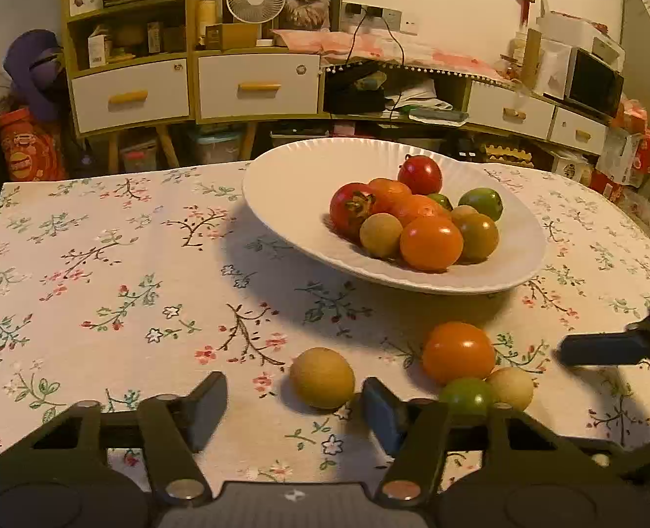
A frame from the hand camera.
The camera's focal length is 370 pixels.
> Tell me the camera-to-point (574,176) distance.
The z-distance from the camera to point (574,176) is 146.0 cm.
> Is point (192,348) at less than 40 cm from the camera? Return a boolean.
True
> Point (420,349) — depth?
Relative to the camera, point (420,349) sits at a depth of 18.6 cm.
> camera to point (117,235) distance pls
Point (117,235) lies at roughly 24.3 cm from the camera.
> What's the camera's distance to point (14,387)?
From the lens, point (14,387) is about 13.1 cm away.
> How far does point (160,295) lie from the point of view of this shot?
Point (160,295) lies at roughly 19.8 cm from the camera.
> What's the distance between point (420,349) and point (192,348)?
The vector from point (420,349) to point (192,348) has a length of 11.8 cm.
